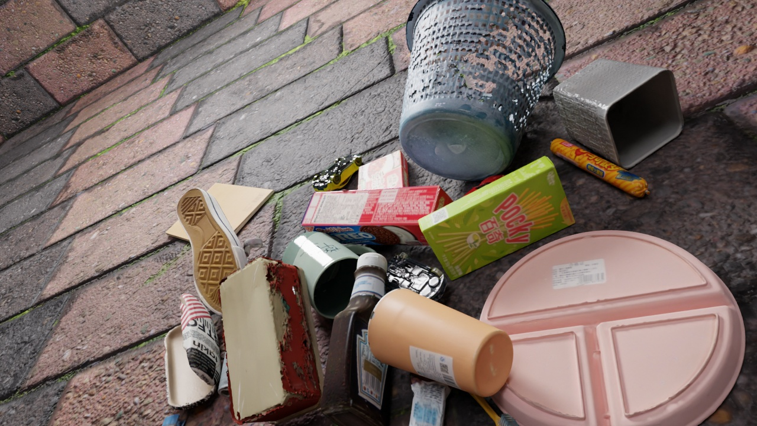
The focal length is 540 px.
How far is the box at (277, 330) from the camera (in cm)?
59.5
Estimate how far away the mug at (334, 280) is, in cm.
69.5
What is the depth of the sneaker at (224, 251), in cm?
84.5
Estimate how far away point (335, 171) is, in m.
0.89
